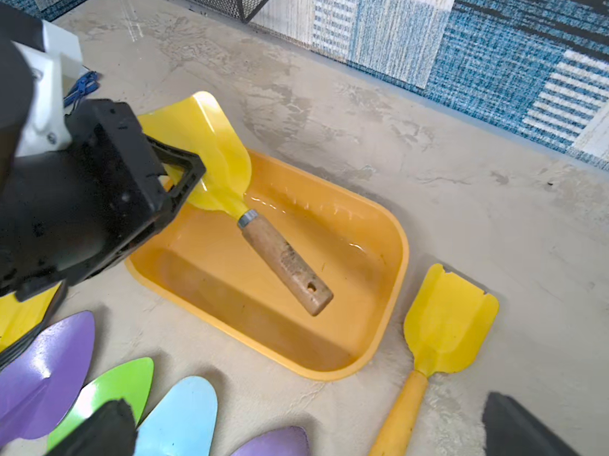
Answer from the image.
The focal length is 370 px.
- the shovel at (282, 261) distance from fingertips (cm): 18.7
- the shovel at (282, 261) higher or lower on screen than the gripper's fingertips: higher
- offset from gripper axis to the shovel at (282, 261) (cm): left: 1.9 / down: 6.9
